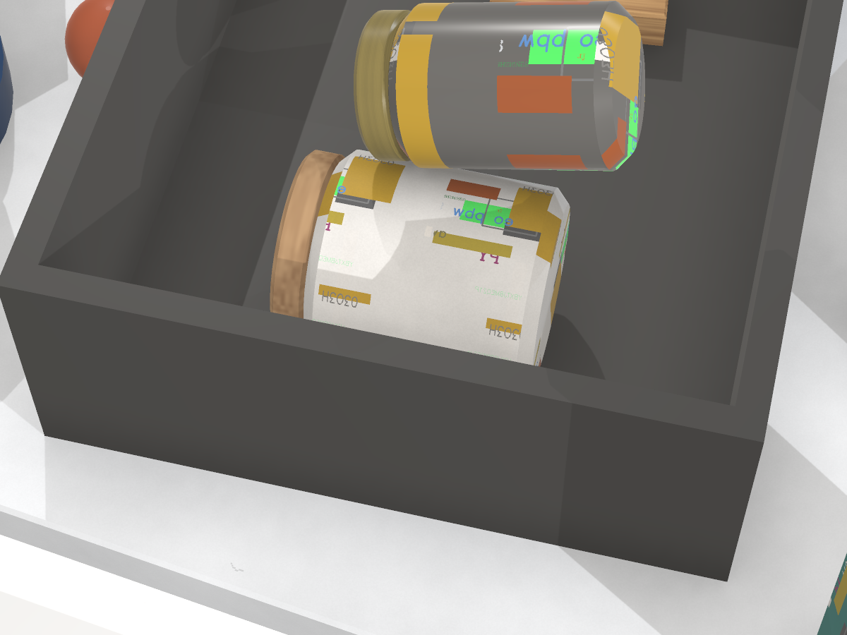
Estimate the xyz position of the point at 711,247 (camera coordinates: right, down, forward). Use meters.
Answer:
(0.131, -0.032, 0.977)

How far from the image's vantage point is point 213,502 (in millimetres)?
913

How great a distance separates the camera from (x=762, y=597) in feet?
2.910

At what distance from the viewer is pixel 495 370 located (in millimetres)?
807

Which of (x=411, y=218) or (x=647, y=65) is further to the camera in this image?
(x=647, y=65)

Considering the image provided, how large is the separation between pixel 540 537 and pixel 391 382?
121mm

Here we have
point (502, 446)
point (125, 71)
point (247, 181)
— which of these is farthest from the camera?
point (247, 181)

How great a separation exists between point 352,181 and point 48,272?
13.6 cm

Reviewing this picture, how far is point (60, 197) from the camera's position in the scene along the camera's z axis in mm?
851

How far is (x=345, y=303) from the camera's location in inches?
34.79

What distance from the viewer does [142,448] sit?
918 millimetres

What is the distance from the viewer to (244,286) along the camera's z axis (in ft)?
3.175

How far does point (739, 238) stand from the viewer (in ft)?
3.215

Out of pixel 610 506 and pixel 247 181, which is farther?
pixel 247 181

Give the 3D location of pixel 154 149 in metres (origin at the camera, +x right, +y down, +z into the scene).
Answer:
(-0.122, -0.076, 0.965)

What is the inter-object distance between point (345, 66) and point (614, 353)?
0.669 ft

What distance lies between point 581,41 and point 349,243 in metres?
0.128
